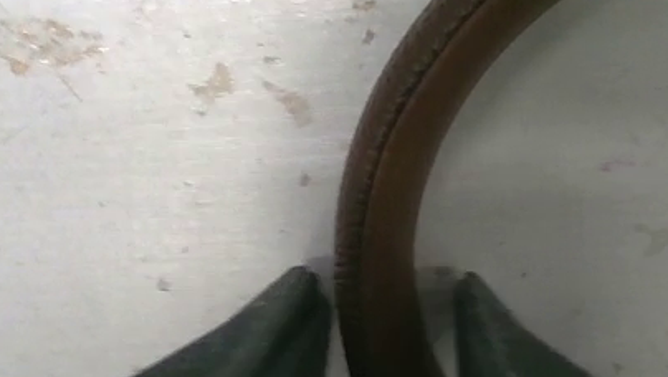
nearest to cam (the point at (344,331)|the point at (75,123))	the point at (344,331)
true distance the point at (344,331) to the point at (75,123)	7.2 centimetres
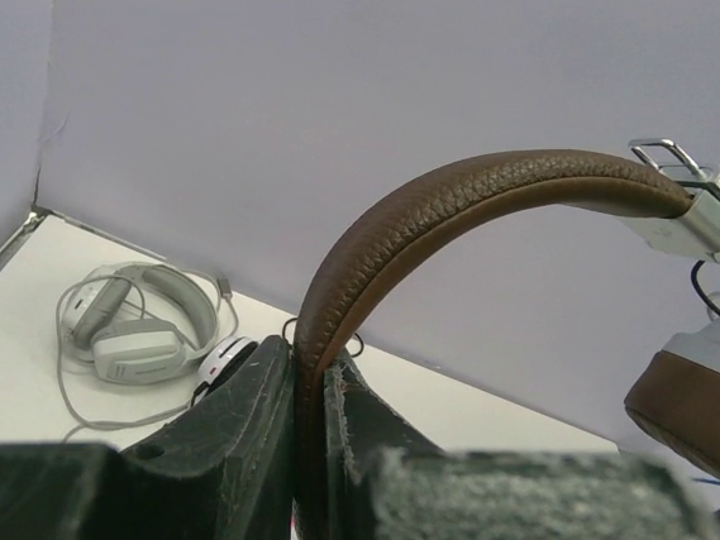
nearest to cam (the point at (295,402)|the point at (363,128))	the point at (295,402)
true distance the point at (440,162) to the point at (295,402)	64.1 centimetres
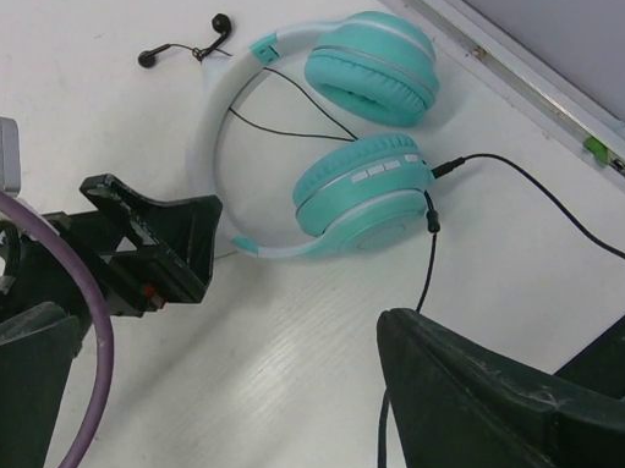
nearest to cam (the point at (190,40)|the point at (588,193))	the point at (588,193)
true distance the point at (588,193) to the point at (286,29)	23.3 centimetres
